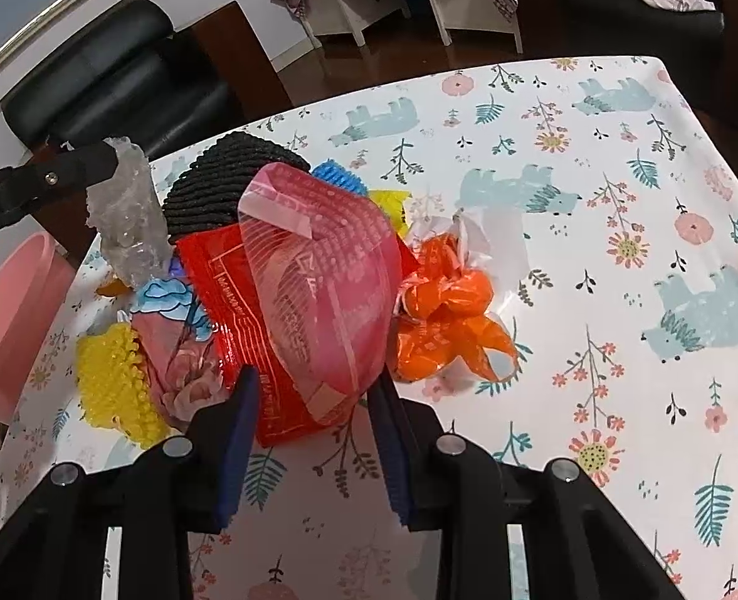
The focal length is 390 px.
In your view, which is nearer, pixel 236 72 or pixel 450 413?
pixel 450 413

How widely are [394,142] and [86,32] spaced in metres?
1.671

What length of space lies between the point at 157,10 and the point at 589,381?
180.0 centimetres

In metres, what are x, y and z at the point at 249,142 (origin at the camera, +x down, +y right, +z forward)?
(-0.089, -0.066, 0.198)

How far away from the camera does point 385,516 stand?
0.121 metres

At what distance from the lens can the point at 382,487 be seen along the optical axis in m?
0.128

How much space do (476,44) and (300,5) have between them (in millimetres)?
999

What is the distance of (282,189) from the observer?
11.0 cm

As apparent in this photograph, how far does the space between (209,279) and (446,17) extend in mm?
1658

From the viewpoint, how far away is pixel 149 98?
116.9cm

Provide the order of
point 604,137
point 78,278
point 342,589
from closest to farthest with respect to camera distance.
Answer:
point 342,589, point 604,137, point 78,278

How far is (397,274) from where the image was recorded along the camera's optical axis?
11.5cm

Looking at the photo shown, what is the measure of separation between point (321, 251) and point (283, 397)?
57mm

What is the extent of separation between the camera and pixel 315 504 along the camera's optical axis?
0.426 feet

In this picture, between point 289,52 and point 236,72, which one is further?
point 289,52

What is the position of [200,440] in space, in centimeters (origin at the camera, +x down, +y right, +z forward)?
(3.3, -3.8, 7.9)

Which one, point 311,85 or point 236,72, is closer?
point 236,72

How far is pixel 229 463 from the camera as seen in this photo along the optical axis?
0.247 feet

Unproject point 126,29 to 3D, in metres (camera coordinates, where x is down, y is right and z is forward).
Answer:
(-1.089, -0.933, 1.029)

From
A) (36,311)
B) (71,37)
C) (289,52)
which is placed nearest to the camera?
(36,311)

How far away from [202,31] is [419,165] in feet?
3.549

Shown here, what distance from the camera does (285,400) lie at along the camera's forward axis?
13.2cm

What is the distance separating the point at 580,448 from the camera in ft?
0.371
